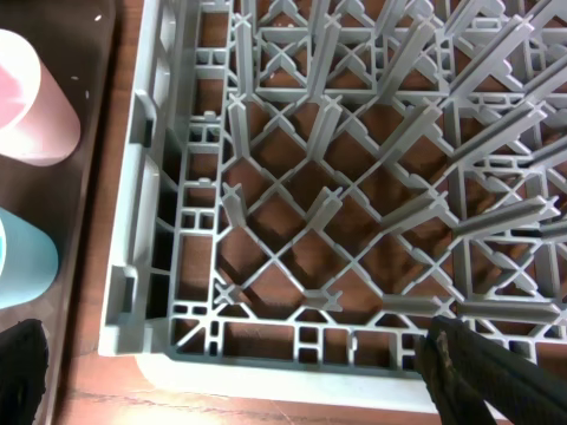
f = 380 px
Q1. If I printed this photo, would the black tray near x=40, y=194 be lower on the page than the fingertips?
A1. no

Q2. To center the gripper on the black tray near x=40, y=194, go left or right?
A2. left

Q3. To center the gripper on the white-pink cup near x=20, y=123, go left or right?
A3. left

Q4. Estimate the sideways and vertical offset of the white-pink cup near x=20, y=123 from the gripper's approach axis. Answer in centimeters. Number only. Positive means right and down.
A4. (-12.8, -2.3)

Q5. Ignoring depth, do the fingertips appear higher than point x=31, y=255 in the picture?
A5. no

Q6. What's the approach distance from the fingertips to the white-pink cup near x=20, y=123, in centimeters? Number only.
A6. 16.3

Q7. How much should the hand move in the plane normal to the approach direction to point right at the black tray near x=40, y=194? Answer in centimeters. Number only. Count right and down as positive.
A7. (-15.3, 4.5)

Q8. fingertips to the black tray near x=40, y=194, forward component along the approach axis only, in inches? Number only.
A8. 8.4

